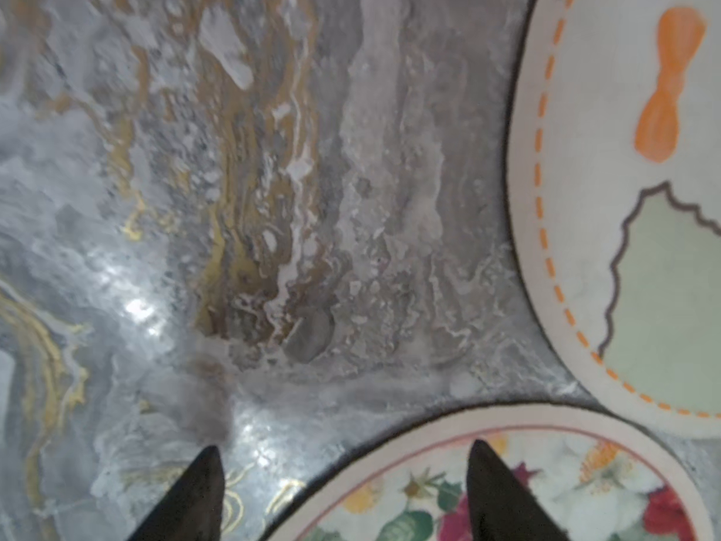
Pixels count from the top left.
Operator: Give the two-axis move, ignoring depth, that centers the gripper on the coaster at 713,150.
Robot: Slide 0.100 m to the right and 0.058 m up.
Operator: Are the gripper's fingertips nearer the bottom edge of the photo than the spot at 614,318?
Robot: Yes.
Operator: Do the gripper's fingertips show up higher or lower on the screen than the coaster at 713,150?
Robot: The gripper's fingertips are lower in the camera image.
